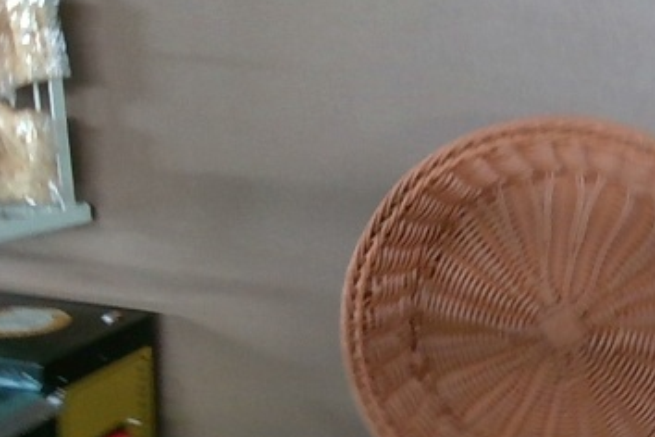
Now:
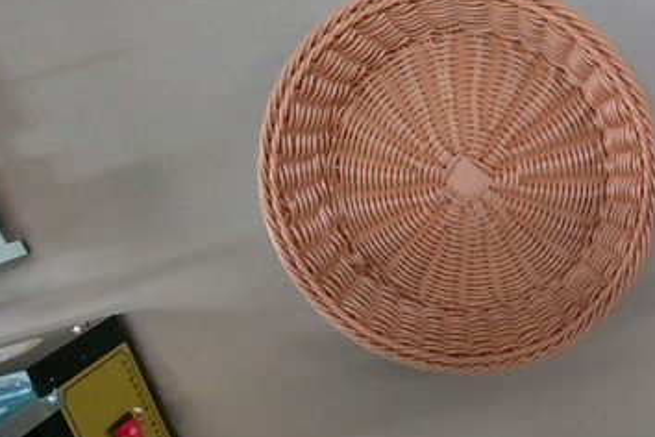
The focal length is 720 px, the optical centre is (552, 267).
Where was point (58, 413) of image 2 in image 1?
[54, 418]
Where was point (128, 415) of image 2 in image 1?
[122, 426]
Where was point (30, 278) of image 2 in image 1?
[83, 244]
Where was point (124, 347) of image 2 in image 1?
[148, 351]
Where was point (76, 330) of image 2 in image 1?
[107, 320]
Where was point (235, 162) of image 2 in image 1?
[335, 214]
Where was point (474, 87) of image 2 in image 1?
[607, 241]
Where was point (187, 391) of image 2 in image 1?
[190, 413]
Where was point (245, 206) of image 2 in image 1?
[326, 260]
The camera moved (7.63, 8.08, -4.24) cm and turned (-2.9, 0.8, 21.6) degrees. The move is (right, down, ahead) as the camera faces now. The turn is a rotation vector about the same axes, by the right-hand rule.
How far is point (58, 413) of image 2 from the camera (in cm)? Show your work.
Same point in image 1: (54, 418)
Lens distortion: small
Corrected for the turn = (54, 418) rotated by (2.9, -0.8, -21.6) degrees = (131, 555)
Disparity in y = 555 − 413 = 142 px
Pixels from centre = 555 − 267 = 288 px
Depth = (focal length × move down − pixels from centre × move ahead) / disparity = (720 × 8.08 − 288 × (-4.24)) / 142 = (5817.6 − (-1221.12)) / 142 = 7038.72 / 142 = 49.6 cm
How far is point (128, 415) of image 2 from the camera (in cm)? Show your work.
Same point in image 1: (122, 426)
Lens distortion: small
Corrected for the turn = (122, 426) rotated by (2.9, -0.8, -21.6) degrees = (197, 537)
Disparity in y = 537 − 415 = 122 px
Pixels from centre = 537 − 267 = 270 px
Depth = (focal length × move down − pixels from centre × move ahead) / disparity = (720 × 8.08 − 270 × (-4.24)) / 122 = (5817.6 − (-1144.8)) / 122 = 6962.4 / 122 = 57.1 cm
